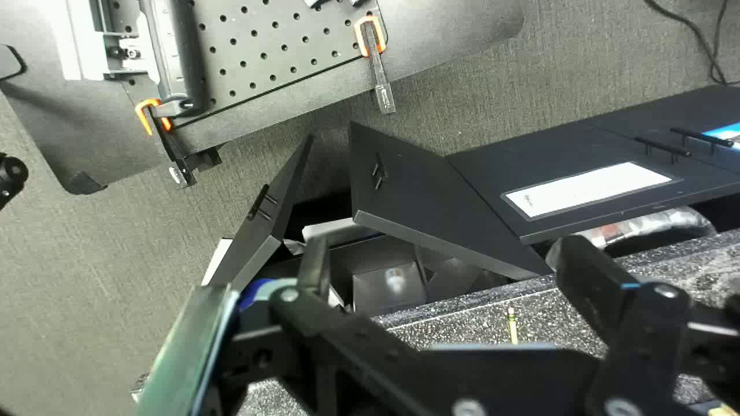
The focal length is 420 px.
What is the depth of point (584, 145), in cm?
107.3
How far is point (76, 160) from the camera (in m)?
0.530
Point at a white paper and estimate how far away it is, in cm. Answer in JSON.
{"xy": [584, 188], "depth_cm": 83.8}
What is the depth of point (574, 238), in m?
0.155
